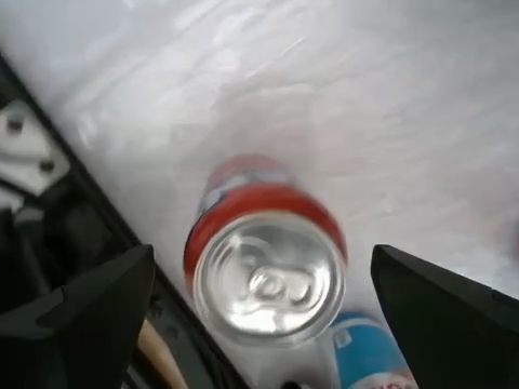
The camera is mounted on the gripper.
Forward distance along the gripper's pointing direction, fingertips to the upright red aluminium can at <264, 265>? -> Approx. 8 mm.
